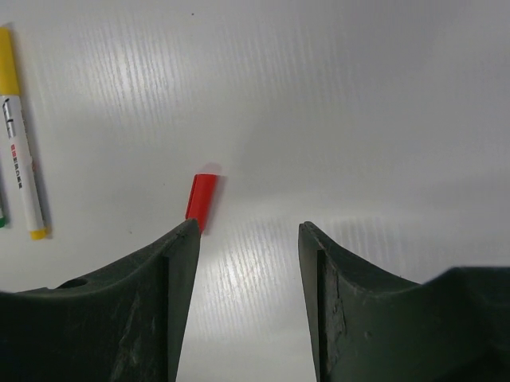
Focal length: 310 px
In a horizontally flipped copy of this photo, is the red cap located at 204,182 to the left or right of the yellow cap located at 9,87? left
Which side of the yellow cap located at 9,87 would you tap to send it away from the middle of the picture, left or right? right
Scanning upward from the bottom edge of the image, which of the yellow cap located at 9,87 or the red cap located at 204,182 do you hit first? the red cap
